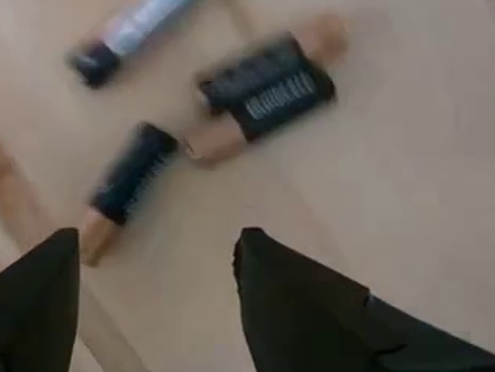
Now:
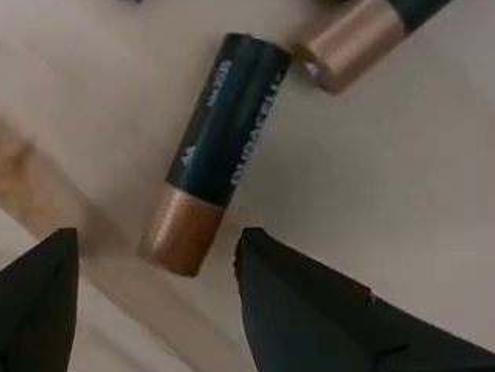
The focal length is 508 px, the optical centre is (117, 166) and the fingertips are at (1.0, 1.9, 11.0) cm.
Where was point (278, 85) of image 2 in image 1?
[166, 158]
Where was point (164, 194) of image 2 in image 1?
[87, 211]
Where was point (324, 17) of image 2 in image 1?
[202, 125]
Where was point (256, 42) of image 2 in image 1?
[157, 130]
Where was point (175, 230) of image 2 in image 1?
[90, 235]
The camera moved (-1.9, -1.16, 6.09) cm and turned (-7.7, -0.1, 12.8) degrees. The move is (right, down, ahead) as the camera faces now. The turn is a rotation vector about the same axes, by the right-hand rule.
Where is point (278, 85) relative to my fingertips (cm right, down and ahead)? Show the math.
Same point in image 1: (166, 158)
Lens distortion: small
Without the rotation = (166, 158) rotated by (7.7, 0.1, -12.8) degrees = (157, 79)
Parallax in x = 157 - 278 = -121 px
Pixels from centre = 157 - 117 = 40 px
Depth = (focal length * move right - pixels from centre * move ahead) / parallax = (508 * (-1.9) - 40 * 6.09) / (-121) = (-965.2 - 243.6) / (-121) = -1208.8 / (-121) = 10.0 cm
Right of the camera = (x - centre x) * depth / focal length = (278 - 117) * 10.0 / 508 = 3.2 cm
Down from the camera = (y - centre y) * depth / focal length = (85 - 166) * 10.0 / 508 = -1.6 cm
Offset = (right, down, depth) - fingertips = (3.2, -1.6, 10.0) - (1.0, 1.9, 11.0) = (2.2, -3.5, -1.0) cm
Between the fingers? no
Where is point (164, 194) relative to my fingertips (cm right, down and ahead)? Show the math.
Same point in image 1: (87, 211)
Lens distortion: small
Without the rotation = (87, 211) rotated by (7.7, 0.1, -12.8) degrees = (91, 149)
Parallax in x = 91 - 164 = -73 px
Pixels from centre = 91 - 117 = -26 px
Depth = (focal length * move right - pixels from centre * move ahead) / parallax = (508 * (-1.9) - (-26) * 6.09) / (-73) = (-965.2 - (-158.34)) / (-73) = -806.86 / (-73) = 11.1 cm
Right of the camera = (x - centre x) * depth / focal length = (164 - 117) * 11.1 / 508 = 1.0 cm
Down from the camera = (y - centre y) * depth / focal length = (194 - 166) * 11.1 / 508 = 0.6 cm
Offset = (right, down, depth) - fingertips = (1.0, 0.6, 11.1) - (1.0, 1.9, 11.0) = (0.0, -1.3, 0.1) cm
Between the fingers? maybe
